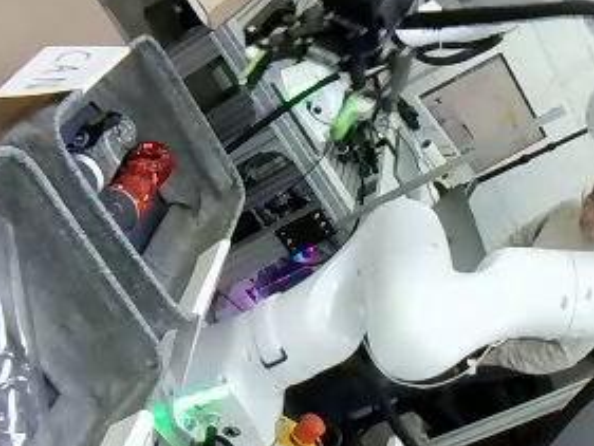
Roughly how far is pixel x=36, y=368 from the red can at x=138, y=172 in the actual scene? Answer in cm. Somewhere around 26.9 centimeters.
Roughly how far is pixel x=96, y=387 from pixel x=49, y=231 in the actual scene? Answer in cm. Somewhere around 13.9 centimeters.
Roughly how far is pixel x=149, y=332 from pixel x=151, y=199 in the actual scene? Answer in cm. Somewhere around 25.1 centimeters.
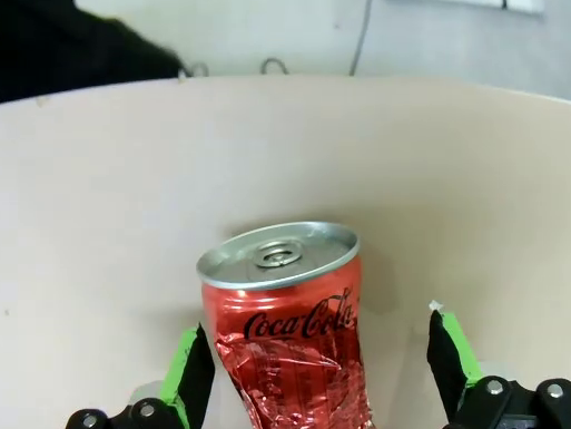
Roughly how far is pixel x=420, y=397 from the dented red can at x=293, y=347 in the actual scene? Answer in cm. Somewhere around 8.0 centimeters.
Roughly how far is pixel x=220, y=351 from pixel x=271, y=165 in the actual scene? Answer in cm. Somewhere around 6.7 centimeters.
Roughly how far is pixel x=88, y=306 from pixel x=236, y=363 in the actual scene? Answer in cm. Somewhere around 9.0 centimeters.
